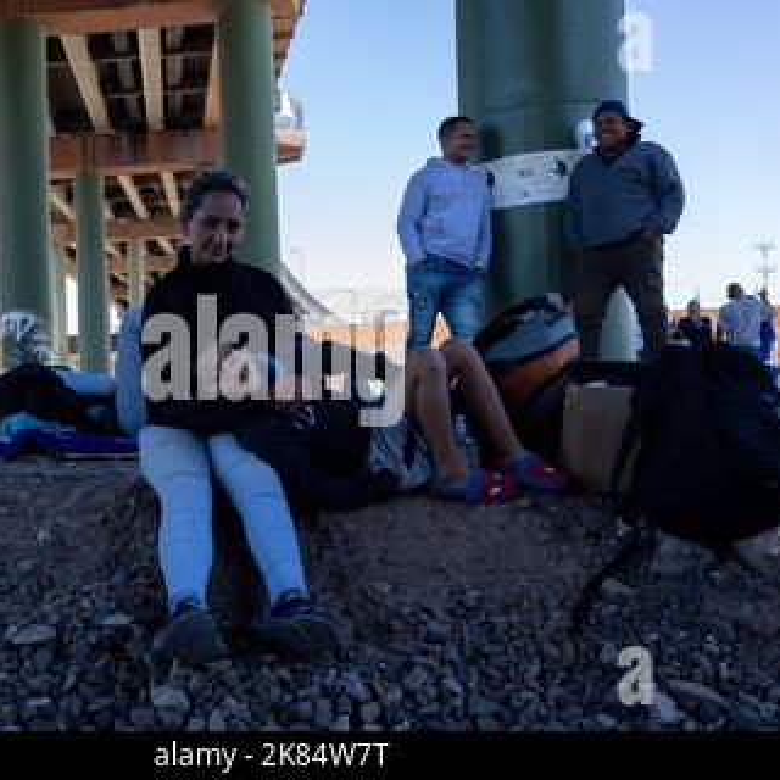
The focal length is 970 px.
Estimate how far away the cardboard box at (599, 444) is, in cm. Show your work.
Endpoints: (601, 383), (586, 488)
Real size ~ 36.9 cm
Size in the image = sqrt((601 - 586)**2 + (488 - 383)**2) = 106 px
Depth = focal length * real size / size in the image = 970 * 36.9 / 106 = 337.7 cm
